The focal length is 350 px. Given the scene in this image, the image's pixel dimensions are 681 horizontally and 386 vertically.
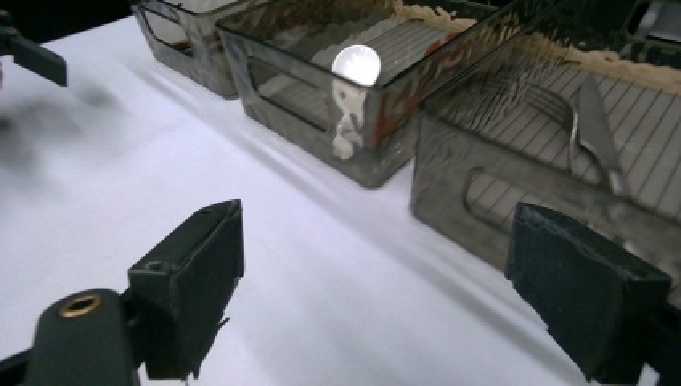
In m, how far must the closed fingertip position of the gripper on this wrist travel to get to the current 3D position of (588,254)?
0.060

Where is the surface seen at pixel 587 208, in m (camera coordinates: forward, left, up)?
(0.131, -0.094, -0.005)

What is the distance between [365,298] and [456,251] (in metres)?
0.059

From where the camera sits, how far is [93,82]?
36.0cm

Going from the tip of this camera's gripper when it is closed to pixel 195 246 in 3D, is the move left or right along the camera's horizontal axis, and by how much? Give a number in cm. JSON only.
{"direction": "left", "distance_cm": 3.8}

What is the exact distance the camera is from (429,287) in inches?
7.24

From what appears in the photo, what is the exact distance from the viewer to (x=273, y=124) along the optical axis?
0.273 metres

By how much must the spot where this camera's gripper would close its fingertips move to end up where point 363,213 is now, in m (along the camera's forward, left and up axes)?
(0.107, -0.006, -0.004)

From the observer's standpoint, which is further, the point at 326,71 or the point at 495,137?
the point at 495,137

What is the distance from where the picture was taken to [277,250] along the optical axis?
206 mm

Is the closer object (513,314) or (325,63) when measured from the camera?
(513,314)

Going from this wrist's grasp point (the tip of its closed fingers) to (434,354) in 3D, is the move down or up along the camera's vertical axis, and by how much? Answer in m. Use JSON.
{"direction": "down", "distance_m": 0.066}

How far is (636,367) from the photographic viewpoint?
65 mm

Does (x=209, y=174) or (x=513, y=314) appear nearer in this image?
(x=513, y=314)

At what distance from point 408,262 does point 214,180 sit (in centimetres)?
14.7

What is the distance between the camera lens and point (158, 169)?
10.30 inches

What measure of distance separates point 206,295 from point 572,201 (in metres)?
0.134

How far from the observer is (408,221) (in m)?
0.214

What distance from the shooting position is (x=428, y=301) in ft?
0.586

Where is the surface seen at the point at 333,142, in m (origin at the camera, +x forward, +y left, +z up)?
(0.228, 0.004, 0.034)

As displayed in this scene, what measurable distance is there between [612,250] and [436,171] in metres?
0.113

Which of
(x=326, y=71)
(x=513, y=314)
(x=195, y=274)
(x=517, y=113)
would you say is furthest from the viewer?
(x=517, y=113)

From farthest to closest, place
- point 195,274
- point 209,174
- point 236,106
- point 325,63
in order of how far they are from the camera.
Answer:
point 325,63
point 236,106
point 209,174
point 195,274

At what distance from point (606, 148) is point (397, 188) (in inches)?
5.98

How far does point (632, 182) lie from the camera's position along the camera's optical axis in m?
0.221

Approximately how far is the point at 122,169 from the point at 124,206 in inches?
1.67

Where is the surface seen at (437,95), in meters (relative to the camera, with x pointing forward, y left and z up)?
(0.173, -0.049, 0.049)
